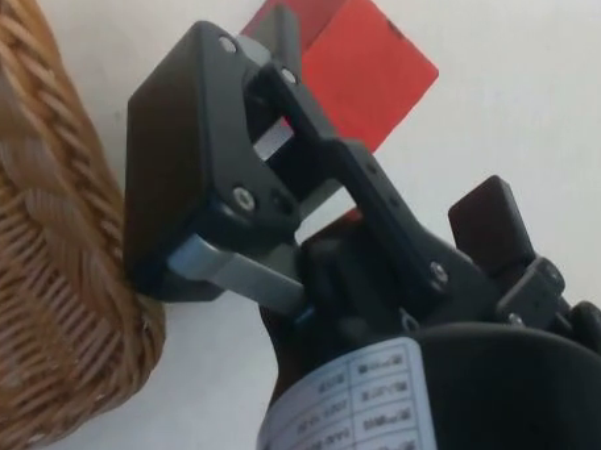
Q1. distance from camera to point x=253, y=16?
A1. 29.7 cm

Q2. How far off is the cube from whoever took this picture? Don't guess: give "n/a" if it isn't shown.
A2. 27.3 cm

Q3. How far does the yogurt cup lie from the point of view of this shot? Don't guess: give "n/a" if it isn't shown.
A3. n/a

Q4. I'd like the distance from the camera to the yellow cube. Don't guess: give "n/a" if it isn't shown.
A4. n/a

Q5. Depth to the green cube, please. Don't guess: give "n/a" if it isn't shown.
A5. n/a

